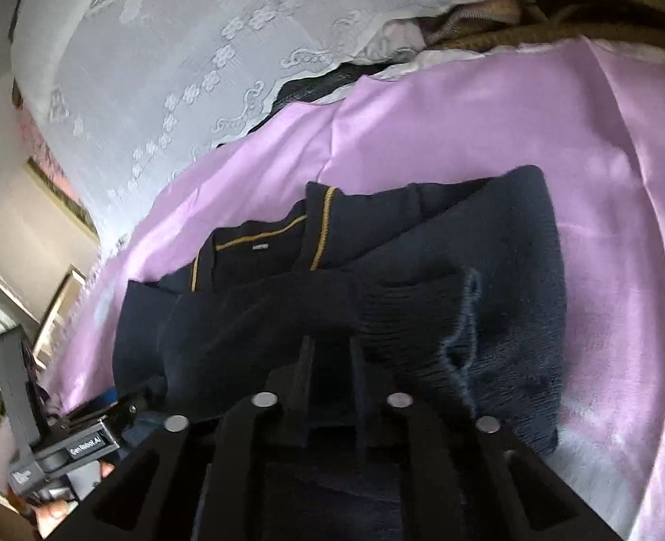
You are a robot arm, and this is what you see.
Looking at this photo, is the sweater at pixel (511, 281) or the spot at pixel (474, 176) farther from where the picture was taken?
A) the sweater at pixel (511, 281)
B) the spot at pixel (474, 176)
B)
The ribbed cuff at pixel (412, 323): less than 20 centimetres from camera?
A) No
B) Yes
B)
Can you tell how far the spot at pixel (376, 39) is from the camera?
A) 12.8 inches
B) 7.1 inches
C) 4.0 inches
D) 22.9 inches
A)
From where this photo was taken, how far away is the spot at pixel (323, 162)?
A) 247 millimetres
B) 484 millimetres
A)
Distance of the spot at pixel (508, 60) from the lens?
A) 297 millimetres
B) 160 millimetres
B)
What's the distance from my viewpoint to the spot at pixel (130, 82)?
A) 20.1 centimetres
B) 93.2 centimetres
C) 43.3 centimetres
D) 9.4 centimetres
C)
